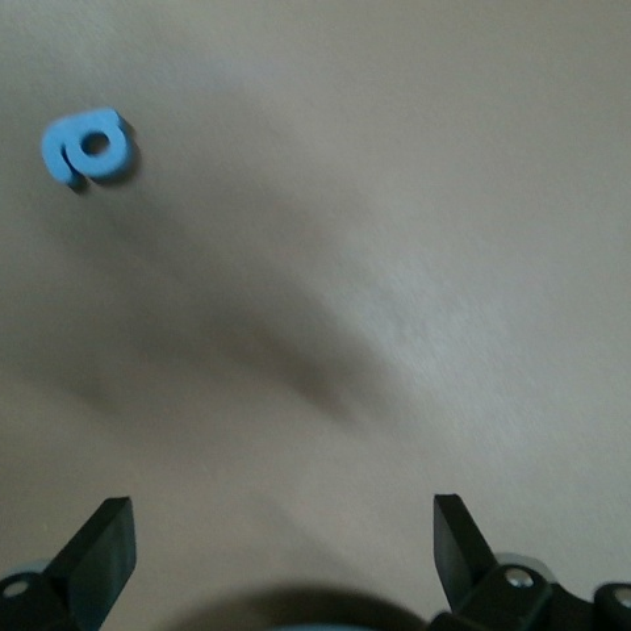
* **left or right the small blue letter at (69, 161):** Left
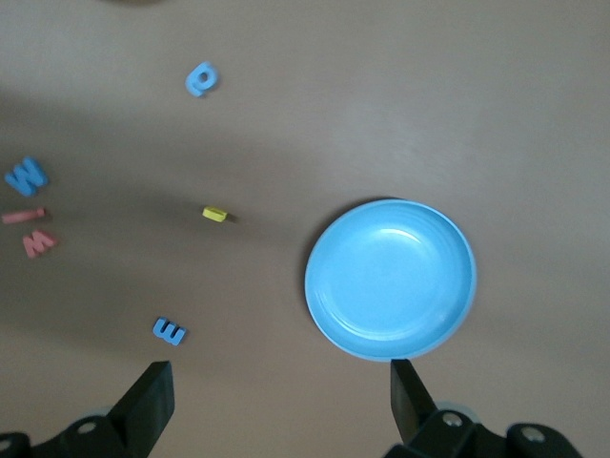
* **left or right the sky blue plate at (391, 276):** Right
